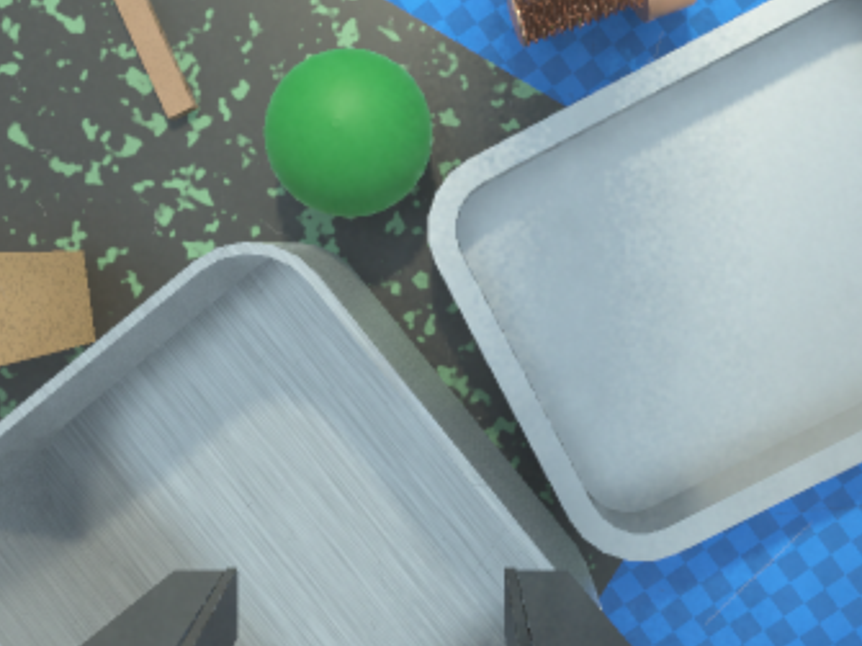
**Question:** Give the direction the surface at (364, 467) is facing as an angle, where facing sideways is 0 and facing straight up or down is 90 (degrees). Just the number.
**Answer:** 90

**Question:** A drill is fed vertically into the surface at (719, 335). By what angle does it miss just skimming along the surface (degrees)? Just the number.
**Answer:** 90

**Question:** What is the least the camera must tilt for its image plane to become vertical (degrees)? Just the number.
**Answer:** 85

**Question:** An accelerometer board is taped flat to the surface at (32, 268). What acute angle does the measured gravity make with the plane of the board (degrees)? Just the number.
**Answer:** 0

